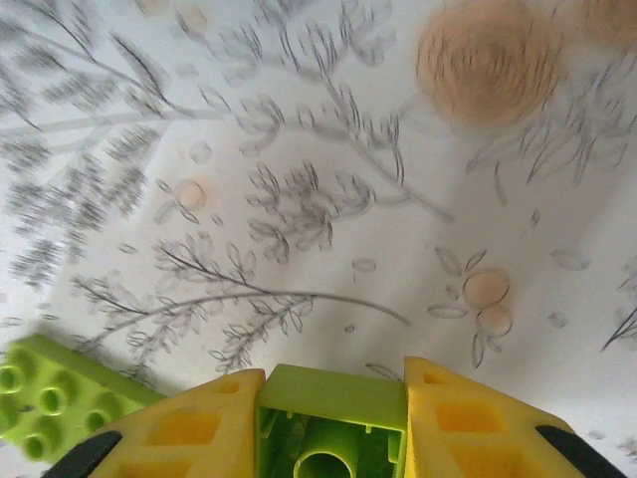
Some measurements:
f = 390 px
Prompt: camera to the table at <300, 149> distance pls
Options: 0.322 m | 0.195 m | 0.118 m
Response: 0.118 m

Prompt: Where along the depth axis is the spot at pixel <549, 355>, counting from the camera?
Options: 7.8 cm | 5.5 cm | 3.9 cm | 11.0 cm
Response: 11.0 cm

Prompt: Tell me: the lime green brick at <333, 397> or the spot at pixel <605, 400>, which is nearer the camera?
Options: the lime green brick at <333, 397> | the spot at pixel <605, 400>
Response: the lime green brick at <333, 397>

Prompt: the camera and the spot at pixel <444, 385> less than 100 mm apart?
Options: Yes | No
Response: Yes

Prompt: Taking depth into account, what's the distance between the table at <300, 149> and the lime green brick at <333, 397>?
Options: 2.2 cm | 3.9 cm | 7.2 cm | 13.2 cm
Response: 7.2 cm

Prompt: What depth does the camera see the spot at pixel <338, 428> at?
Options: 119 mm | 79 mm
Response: 79 mm

